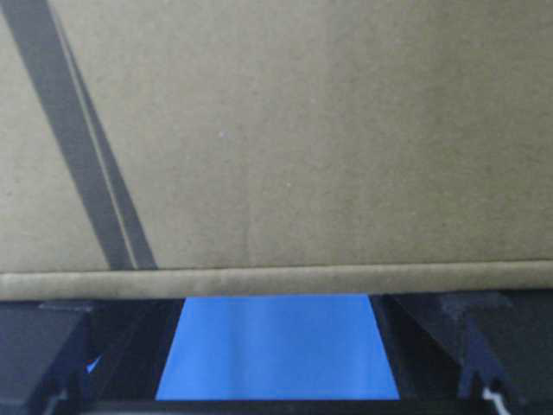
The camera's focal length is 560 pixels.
Where along the depth axis is the spot at (230, 51), counting from the camera? Measure in millimeters.
=> 81 millimetres
In this image, which is closer: the spot at (287, 364) or the spot at (339, 75)?
=> the spot at (339, 75)
What's the distance from my viewpoint to the spot at (104, 213)? Measure in millimeters.
=> 92 millimetres
What's the distance between the spot at (104, 213) and the spot at (287, 364)? Measure in millimeters.
=> 332 millimetres
What's the depth to the spot at (499, 101)? Measure in millimeters.
=> 84 millimetres
distance from camera to the spot at (510, 42)? Measure in millimeters.
=> 81 millimetres
I want to know how far the spot at (357, 69) is from the camera. Measure in millimeters.
=> 82 millimetres
